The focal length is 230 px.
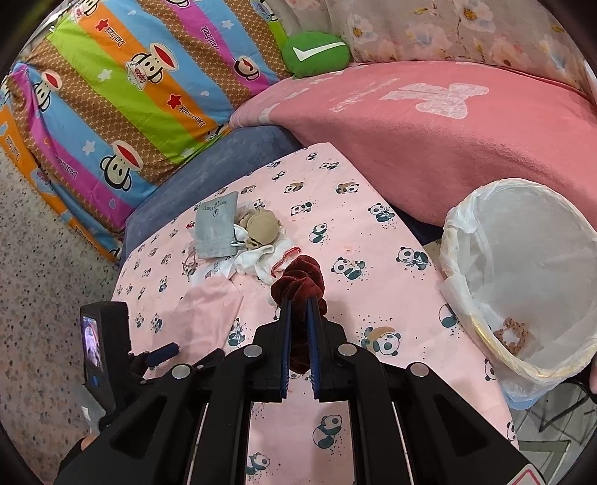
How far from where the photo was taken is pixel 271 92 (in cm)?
90.6

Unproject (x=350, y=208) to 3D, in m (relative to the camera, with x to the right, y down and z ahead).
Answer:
(0.068, -0.057, 0.302)

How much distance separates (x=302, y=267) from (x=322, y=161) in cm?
33.0

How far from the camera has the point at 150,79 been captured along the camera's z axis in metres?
0.60

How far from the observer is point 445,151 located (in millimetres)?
309

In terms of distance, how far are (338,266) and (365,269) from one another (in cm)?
3.0

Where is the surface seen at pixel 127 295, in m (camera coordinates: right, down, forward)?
(-0.403, 0.104, 0.424)

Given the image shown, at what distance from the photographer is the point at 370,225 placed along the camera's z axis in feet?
0.89

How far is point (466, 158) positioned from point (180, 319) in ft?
1.68

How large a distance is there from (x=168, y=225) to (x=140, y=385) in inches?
19.80

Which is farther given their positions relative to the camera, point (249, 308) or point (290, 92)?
point (290, 92)

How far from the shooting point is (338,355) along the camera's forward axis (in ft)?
0.24

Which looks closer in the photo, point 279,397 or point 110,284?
point 279,397

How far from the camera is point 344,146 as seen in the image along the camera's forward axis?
524 mm

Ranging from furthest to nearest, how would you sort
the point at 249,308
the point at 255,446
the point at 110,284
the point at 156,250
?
the point at 110,284 > the point at 156,250 > the point at 249,308 > the point at 255,446

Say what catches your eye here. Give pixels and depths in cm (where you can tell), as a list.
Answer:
- pink cloth (212, 306): 28.9 cm
- spotted scrunchie (515, 333)
- white liner (530, 242)
- dark red velvet scrunchie (299, 276)

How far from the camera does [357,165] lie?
539 mm

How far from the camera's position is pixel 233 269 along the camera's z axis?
307 millimetres
